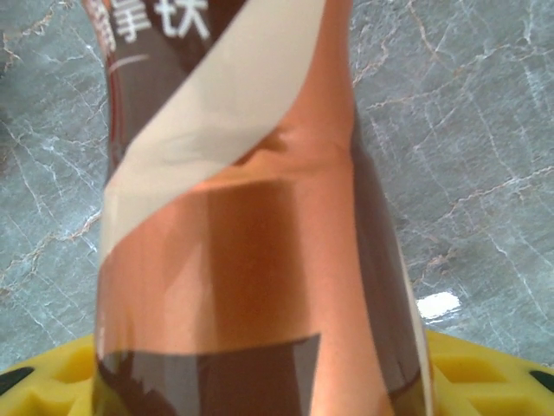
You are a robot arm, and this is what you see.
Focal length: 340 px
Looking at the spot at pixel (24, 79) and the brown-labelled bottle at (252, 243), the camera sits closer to the brown-labelled bottle at (252, 243).
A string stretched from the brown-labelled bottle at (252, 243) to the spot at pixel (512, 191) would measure 3.8 inches.
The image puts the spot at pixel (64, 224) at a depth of 5.1 inches.
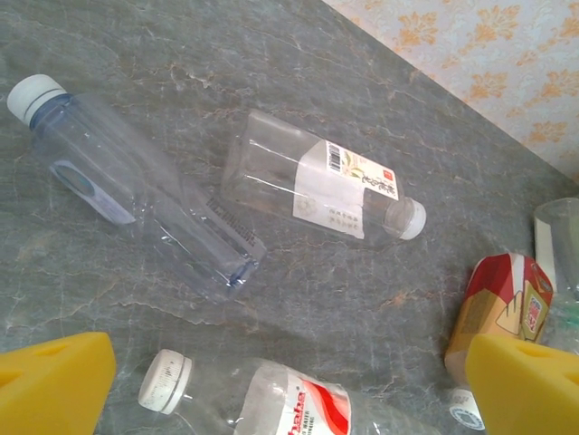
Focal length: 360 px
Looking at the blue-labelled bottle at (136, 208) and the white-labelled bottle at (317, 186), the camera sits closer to the blue-labelled bottle.
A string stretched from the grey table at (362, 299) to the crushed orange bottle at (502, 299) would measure 5.5 inches.
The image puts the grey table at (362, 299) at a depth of 12.9 inches.
